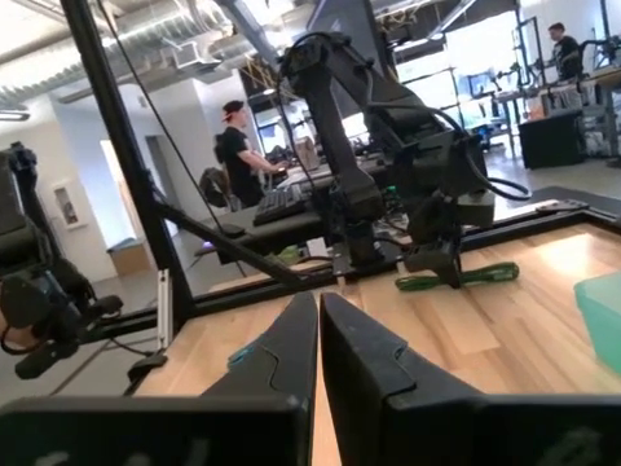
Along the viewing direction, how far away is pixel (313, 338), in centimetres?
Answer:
Looks like 8.1 cm.
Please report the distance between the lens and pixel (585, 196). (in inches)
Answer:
About 131.2 in from the camera.
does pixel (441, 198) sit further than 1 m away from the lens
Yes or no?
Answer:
no
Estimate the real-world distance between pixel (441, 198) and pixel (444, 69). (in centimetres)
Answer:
484.8 cm or so.
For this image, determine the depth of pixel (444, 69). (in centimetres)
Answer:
I'd estimate 486.2 cm.
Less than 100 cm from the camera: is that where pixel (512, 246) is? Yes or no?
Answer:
yes
